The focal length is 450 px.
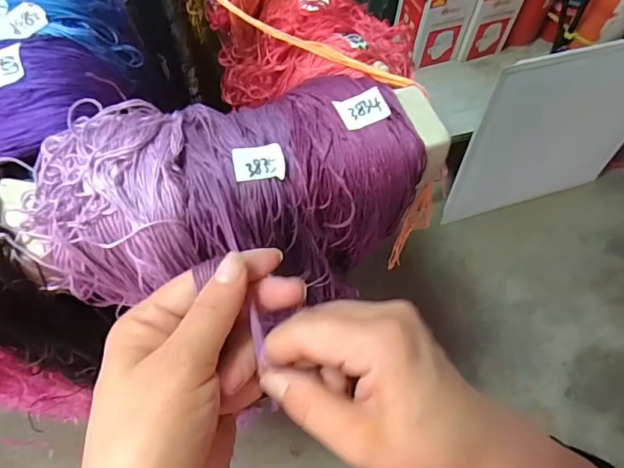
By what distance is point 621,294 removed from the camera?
131.2cm

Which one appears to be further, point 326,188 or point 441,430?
point 326,188

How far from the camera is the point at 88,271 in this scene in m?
0.239

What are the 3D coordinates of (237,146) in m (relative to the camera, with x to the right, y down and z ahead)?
(-0.040, -0.048, 0.247)

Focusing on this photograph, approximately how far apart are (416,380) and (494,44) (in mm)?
1212

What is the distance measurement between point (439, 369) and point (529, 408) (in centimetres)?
123.8

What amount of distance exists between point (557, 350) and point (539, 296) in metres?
0.152

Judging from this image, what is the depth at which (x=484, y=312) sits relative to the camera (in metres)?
1.341

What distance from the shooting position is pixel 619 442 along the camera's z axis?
1.238 m

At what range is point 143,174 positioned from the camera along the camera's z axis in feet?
0.766

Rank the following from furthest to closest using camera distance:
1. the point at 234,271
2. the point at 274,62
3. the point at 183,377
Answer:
the point at 274,62, the point at 234,271, the point at 183,377

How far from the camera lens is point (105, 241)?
0.763ft

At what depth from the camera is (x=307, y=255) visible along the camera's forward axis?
292 mm

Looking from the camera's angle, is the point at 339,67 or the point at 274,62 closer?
the point at 339,67

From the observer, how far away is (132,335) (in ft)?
0.597

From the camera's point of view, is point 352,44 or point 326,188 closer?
point 326,188

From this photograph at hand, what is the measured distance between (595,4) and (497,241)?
2.095ft

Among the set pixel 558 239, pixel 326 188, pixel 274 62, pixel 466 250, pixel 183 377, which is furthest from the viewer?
pixel 466 250

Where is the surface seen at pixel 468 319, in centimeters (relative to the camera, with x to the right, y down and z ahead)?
(47.8, 26.0, 135.6)

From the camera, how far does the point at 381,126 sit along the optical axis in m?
0.250

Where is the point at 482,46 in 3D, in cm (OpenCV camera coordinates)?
(44.2, -48.5, 115.5)

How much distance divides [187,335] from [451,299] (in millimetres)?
1344
